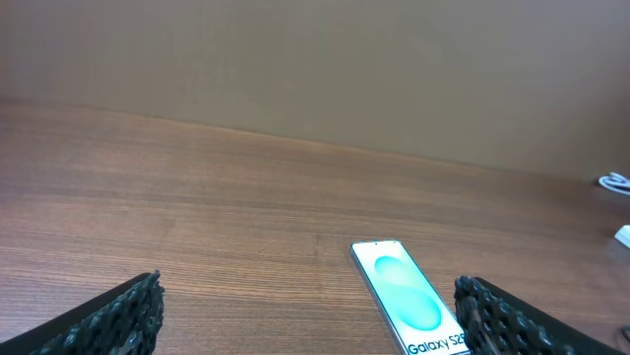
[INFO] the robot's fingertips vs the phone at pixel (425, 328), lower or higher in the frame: Higher.
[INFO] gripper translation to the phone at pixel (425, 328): Right: 102 millimeters, then down: 181 millimeters, then forward: 131 millimeters.
